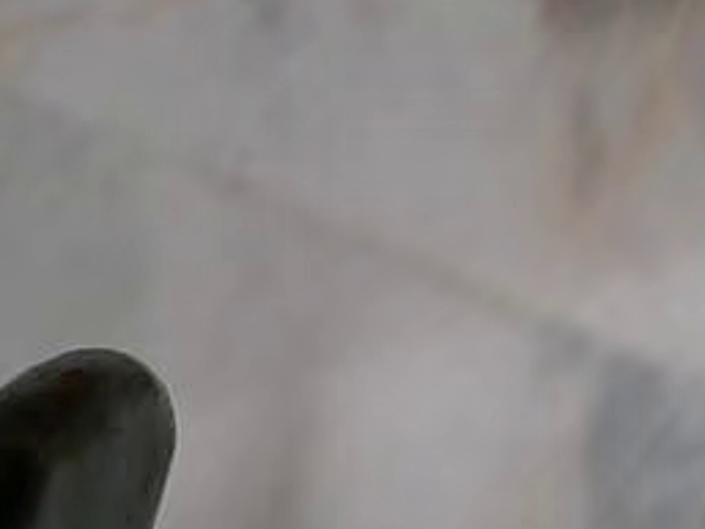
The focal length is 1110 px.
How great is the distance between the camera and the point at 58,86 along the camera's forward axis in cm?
70.1

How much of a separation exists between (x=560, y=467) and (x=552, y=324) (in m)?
0.081

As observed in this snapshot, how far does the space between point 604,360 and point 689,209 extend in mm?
98

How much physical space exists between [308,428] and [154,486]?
1.774ft

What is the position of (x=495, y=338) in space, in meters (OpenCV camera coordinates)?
(0.082, 0.043, 0.634)

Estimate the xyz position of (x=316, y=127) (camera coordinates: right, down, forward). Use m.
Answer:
(-0.021, -0.081, 0.671)

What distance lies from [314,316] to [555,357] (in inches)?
5.55

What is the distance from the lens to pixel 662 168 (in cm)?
63.8

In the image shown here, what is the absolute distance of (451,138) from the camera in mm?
658

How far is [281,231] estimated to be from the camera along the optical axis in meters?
0.662

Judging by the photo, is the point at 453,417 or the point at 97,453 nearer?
the point at 97,453

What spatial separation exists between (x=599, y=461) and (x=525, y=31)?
25.4cm

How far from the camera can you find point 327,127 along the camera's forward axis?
66.9 centimetres

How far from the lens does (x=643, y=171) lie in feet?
2.097

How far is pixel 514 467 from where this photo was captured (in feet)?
2.033

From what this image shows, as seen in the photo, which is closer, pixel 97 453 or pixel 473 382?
pixel 97 453

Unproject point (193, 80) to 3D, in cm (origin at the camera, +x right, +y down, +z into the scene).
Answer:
(-9.7, -11.2, 68.7)

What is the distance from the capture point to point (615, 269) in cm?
63.1

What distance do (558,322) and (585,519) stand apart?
11.1cm

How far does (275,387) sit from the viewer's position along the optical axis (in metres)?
0.646
